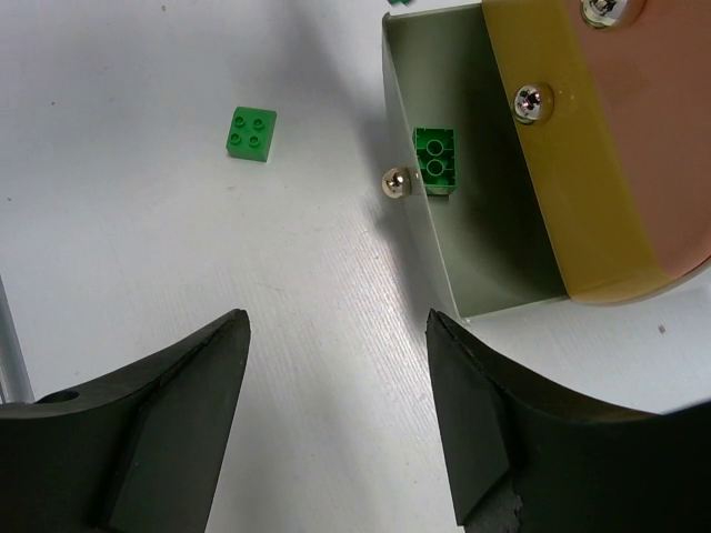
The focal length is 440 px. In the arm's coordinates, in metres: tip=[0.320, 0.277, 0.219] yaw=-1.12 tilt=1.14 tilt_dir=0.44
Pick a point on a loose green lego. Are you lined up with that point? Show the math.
Loose green lego: pixel (251, 133)
Going straight down, the gripper lands at: (342, 358)
Offset right in the picture ≈ -0.079 m
Offset up in the picture ≈ 0.184 m
Picture right, in the arm's axes = (cos(yaw), sin(yaw)) = (cos(-1.12), sin(-1.12)) = (0.436, -0.900)
Picture up, in the arm's axes = (-sin(yaw), cos(yaw)) = (0.900, 0.436)
Move = offset right * picture right + offset up * picture up = -0.079 * (0.436, -0.900) + 0.184 * (0.900, 0.436) = (0.131, 0.151) m
Goal = tip + move = (0.320, 0.277) + (0.131, 0.151) = (0.451, 0.428) m
Length of the move = sqrt(0.131^2 + 0.151^2) = 0.200 m
Lined up (within 0.02 m)? 0.200 >= 0.02, so no
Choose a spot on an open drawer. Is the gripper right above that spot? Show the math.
Open drawer: pixel (488, 239)
Going straight down, the gripper lands at: (342, 358)
Offset right in the picture ≈ 0.115 m
Offset up in the picture ≈ 0.092 m
Picture right, in the arm's axes = (cos(yaw), sin(yaw)) = (cos(-1.12), sin(-1.12)) = (0.436, -0.900)
Picture up, in the arm's axes = (-sin(yaw), cos(yaw)) = (0.900, 0.436)
Move = offset right * picture right + offset up * picture up = 0.115 * (0.436, -0.900) + 0.092 * (0.900, 0.436) = (0.133, -0.063) m
Goal = tip + move = (0.320, 0.277) + (0.133, -0.063) = (0.453, 0.214) m
Length of the move = sqrt(0.133^2 + (-0.063)^2) = 0.147 m
Lined up (within 0.02 m)? 0.147 >= 0.02, so no
